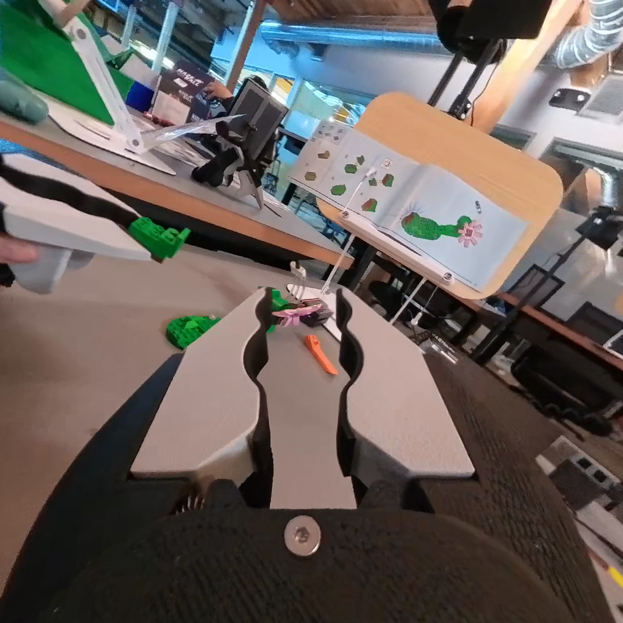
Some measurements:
Prompt: Which is closer to the camera if you compare the spot at pixel 414,224 and the spot at pixel 614,165?
Response: The spot at pixel 414,224 and the spot at pixel 614,165 differ in depth, and the closer of them is the spot at pixel 414,224.

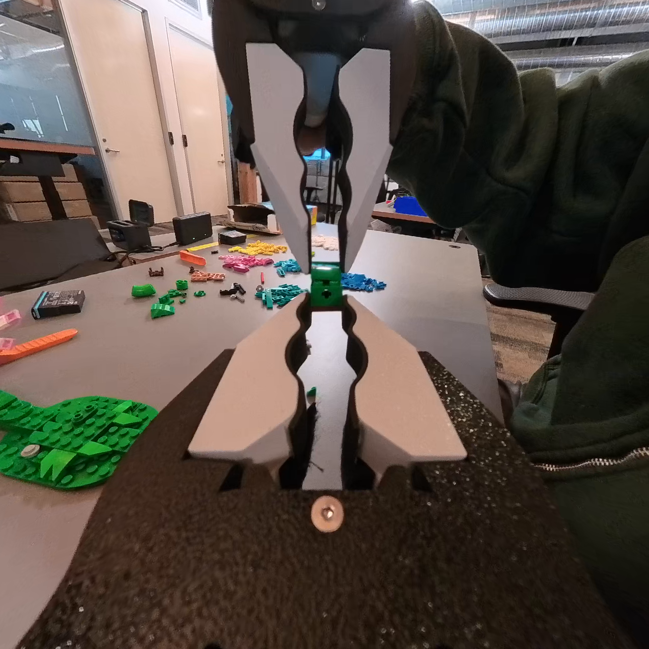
Prompt: Which is closer to the camera if you compare the spot at pixel 617,64 and the spot at pixel 256,466?
Response: The spot at pixel 617,64 and the spot at pixel 256,466 differ in depth, and the closer of them is the spot at pixel 256,466.

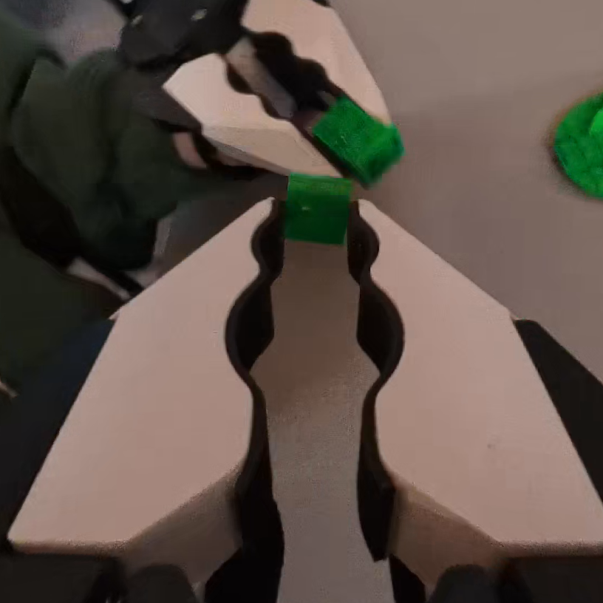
Prompt: Which is closer to the camera if you compare the spot at pixel 42,32 and the spot at pixel 505,153?
Response: The spot at pixel 42,32 and the spot at pixel 505,153 differ in depth, and the closer of them is the spot at pixel 505,153.

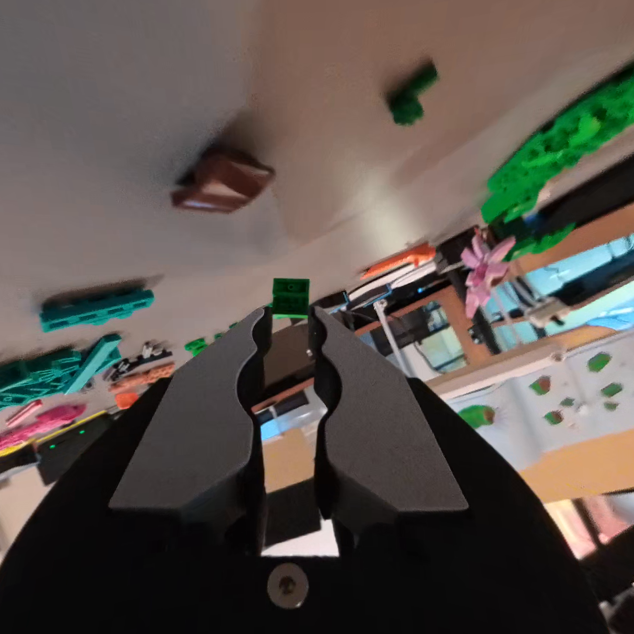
Prompt: Which is closer to the camera if you compare the spot at pixel 425,449 and the spot at pixel 603,102?
Response: The spot at pixel 425,449 and the spot at pixel 603,102 differ in depth, and the closer of them is the spot at pixel 425,449.

